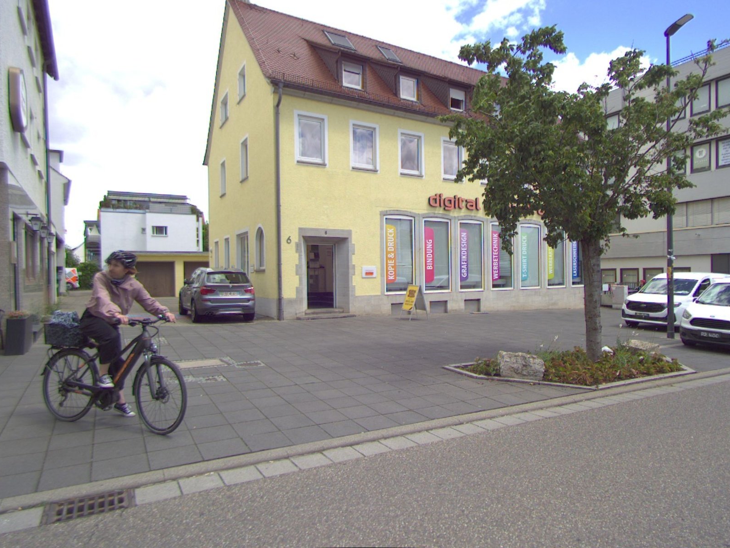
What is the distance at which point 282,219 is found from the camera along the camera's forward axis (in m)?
14.6

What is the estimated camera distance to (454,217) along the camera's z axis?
18.2 meters

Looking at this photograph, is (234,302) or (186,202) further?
(186,202)

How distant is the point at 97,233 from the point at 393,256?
43.6 m

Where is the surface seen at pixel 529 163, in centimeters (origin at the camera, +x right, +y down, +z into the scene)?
(232, -150, 634)

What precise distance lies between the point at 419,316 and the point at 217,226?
37.8 ft

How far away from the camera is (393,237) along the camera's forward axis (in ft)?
55.2

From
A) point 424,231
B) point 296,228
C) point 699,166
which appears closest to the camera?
point 296,228

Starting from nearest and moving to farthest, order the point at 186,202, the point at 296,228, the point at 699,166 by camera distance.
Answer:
the point at 296,228 < the point at 699,166 < the point at 186,202

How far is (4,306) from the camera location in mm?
8253

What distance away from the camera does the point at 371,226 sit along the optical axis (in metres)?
16.3

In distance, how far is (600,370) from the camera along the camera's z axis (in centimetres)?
709

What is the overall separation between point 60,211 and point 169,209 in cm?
2207

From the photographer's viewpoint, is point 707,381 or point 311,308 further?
point 311,308

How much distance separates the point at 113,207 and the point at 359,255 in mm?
40236

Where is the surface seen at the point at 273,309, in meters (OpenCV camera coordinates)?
(-2.94, 1.10, 14.45)

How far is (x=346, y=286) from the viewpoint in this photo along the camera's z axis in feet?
51.8

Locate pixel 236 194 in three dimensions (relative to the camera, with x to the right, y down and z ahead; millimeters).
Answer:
(-5259, -3103, 18427)

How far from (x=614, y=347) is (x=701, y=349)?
8.92 ft

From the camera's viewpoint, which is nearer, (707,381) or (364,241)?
(707,381)

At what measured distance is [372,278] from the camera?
642 inches

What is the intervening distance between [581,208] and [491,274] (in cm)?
1281

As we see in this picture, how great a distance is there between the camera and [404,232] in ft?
56.2
